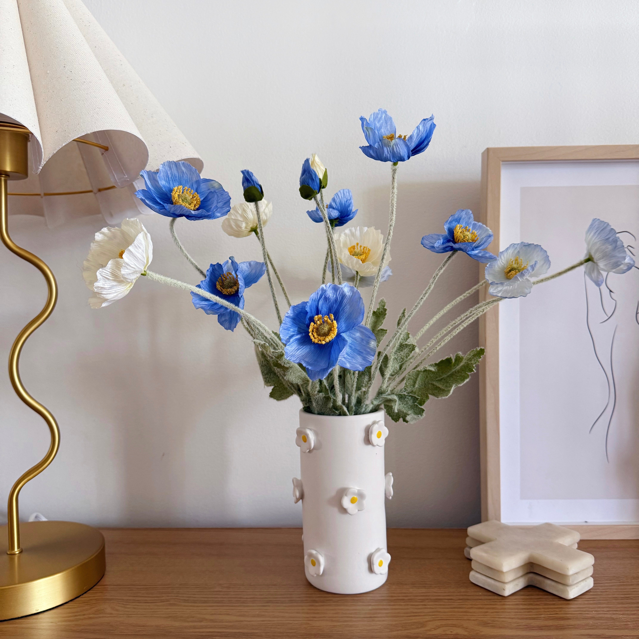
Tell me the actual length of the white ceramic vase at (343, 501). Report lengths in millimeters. 211 mm.
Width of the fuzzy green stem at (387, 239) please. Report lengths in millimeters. 7 mm.
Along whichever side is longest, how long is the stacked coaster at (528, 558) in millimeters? 157 mm.
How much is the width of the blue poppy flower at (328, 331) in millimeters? 83 mm.
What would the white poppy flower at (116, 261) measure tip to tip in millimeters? 101 mm.
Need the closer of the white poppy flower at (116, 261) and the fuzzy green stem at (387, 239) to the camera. The white poppy flower.
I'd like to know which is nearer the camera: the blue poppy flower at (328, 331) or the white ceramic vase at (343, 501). The blue poppy flower.
